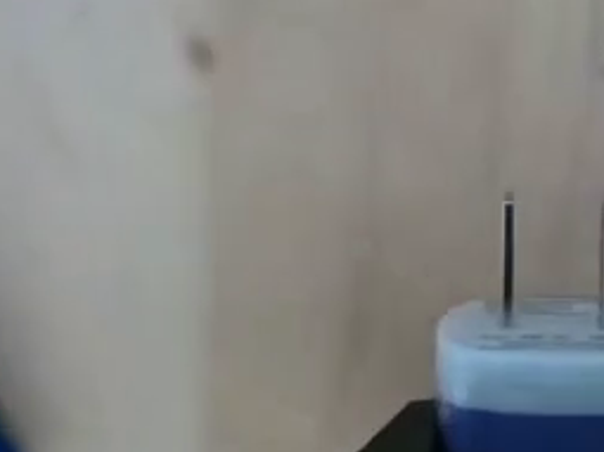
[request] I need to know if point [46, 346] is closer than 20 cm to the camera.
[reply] Yes.
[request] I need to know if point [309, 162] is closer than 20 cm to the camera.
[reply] Yes.
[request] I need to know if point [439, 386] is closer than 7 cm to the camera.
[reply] No.
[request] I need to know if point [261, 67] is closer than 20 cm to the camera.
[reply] Yes.
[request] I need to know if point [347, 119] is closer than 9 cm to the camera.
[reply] No.
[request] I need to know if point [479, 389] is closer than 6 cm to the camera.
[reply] No.
